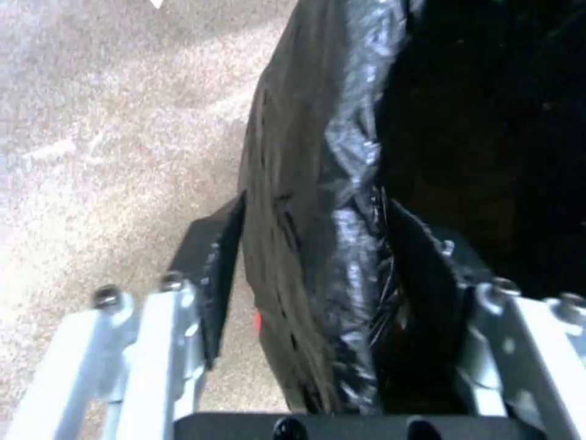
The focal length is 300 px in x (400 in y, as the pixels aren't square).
Between pixel (x=217, y=101) and pixel (x=48, y=312), which is nearer the lens?
pixel (x=48, y=312)
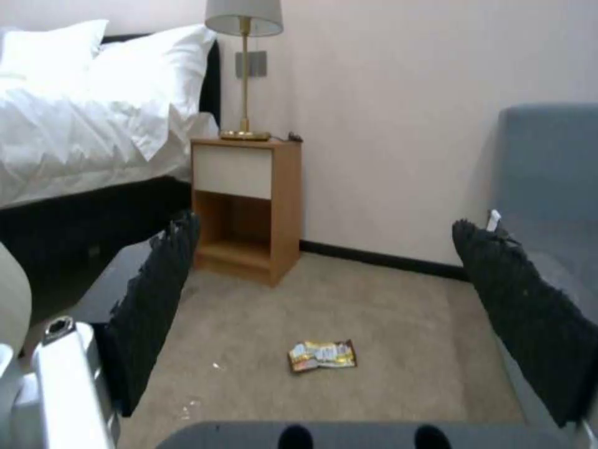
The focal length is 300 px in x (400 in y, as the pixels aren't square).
Between pixel (x=513, y=90) and the yellowish-silver wrapper at (x=322, y=355), which is nearer the lens?
the yellowish-silver wrapper at (x=322, y=355)
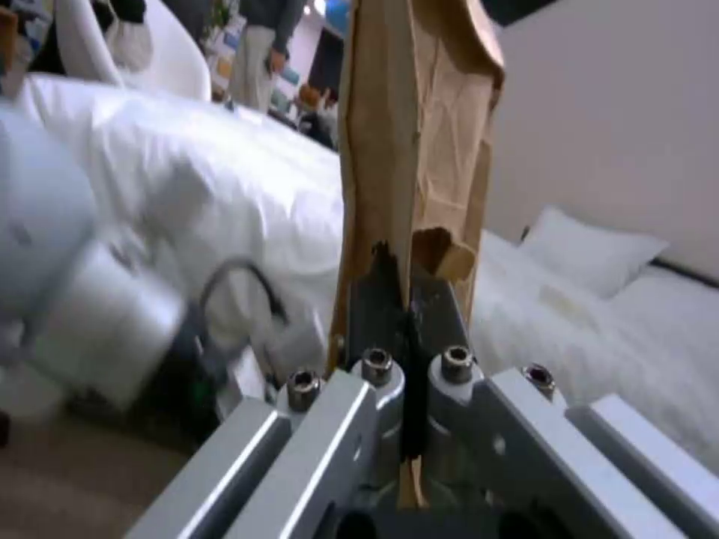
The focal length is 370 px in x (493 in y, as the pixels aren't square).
Between pixel (x=268, y=255) and pixel (x=606, y=257), which is nearer the lens?
pixel (x=268, y=255)
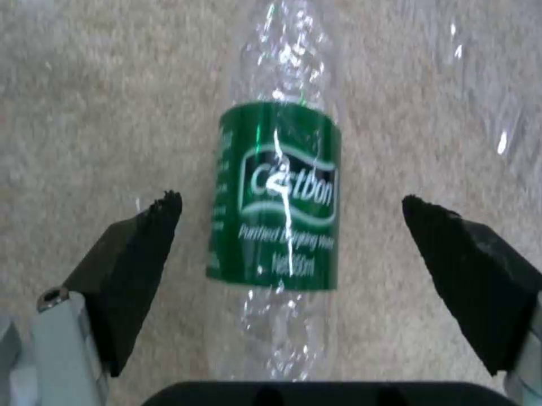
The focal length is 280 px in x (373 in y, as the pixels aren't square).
Between pixel (x=499, y=127) and pixel (x=366, y=363), which is nearer the lens?
pixel (x=366, y=363)
